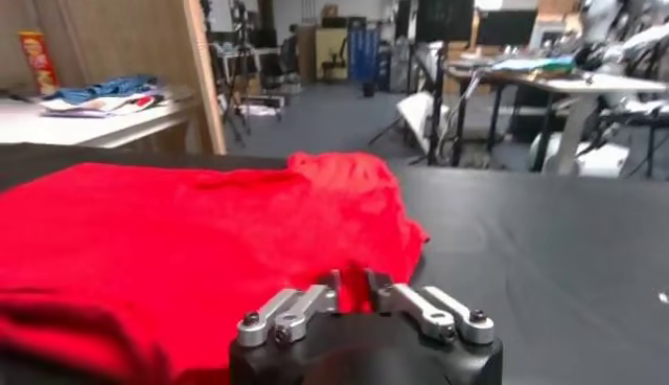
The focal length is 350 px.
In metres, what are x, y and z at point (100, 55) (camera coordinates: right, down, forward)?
(-0.920, -0.552, 1.324)

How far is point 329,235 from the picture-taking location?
1.085ft

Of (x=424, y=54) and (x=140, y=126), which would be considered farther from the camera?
(x=424, y=54)

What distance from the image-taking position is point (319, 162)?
0.516 m

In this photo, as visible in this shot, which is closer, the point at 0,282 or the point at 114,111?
the point at 0,282

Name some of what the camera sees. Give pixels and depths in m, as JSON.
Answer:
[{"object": "T-shirt", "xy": [158, 241], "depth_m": 0.329}]

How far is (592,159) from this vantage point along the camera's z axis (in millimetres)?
2243

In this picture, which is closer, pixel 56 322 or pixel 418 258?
pixel 56 322

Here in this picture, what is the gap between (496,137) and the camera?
324.8 centimetres

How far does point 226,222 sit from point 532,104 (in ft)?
12.079

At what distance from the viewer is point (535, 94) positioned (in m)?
3.254

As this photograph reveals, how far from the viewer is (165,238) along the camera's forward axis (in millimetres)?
332

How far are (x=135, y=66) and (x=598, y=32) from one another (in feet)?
8.399

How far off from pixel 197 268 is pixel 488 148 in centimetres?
313.2

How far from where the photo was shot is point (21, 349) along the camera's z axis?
217 millimetres

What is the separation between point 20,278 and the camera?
0.273m

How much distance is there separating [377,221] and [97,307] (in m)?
0.239

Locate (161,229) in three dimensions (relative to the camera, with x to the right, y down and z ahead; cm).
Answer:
(-17.8, 3.2, 34.6)
